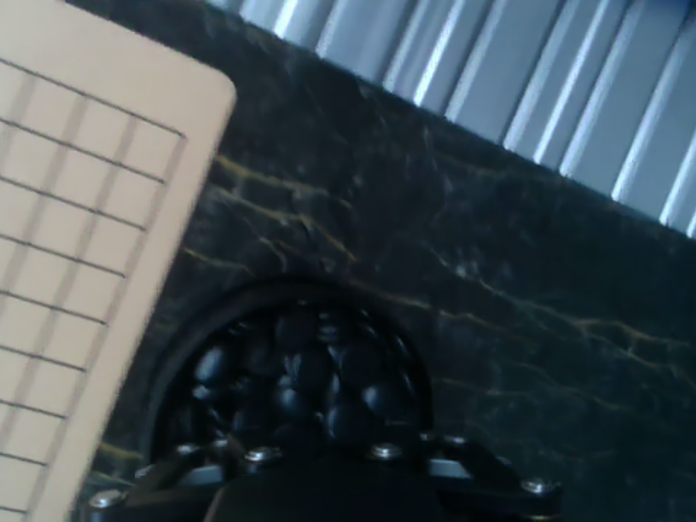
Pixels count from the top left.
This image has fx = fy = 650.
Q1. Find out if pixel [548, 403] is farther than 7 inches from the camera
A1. yes

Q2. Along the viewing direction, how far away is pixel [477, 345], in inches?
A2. It's roughly 14.4 inches from the lens.

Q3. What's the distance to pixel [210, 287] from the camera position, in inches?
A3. Roughly 12.4 inches.

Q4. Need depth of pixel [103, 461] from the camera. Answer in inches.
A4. Its depth is about 12.2 inches.

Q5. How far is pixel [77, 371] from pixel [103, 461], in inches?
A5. About 1.8 inches.

